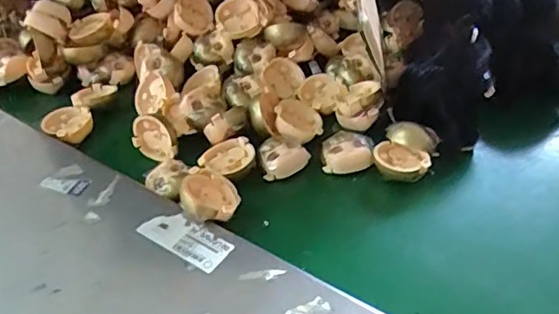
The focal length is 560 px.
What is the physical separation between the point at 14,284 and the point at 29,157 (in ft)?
0.504

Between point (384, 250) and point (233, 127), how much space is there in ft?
0.605

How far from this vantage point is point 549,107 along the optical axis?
1.839 feet

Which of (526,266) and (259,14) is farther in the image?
(259,14)

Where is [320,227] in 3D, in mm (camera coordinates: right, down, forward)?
(35, 61, 480)

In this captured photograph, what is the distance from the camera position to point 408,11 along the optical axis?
2.055ft

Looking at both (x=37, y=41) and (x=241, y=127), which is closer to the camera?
(x=241, y=127)

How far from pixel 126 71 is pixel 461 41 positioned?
365 millimetres

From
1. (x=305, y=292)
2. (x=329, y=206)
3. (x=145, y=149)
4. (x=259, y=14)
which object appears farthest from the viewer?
(x=259, y=14)

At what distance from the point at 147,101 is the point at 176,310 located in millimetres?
266

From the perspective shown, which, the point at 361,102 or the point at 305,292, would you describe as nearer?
the point at 305,292

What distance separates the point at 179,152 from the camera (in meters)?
0.535

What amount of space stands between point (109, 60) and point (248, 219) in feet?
0.930

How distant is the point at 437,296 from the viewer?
419 millimetres

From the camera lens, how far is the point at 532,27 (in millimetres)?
560

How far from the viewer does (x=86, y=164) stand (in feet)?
1.681

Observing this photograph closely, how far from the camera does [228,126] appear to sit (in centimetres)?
53.4

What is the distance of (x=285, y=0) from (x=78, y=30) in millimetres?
243

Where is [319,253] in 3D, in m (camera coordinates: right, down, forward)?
(0.033, 0.080, 0.461)

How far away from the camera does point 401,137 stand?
1.708ft

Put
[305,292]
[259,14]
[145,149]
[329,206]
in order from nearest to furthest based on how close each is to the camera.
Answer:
[305,292]
[329,206]
[145,149]
[259,14]

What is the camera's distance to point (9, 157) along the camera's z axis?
0.536m

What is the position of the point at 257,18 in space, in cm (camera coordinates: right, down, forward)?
(-2.5, -15.4, 62.2)
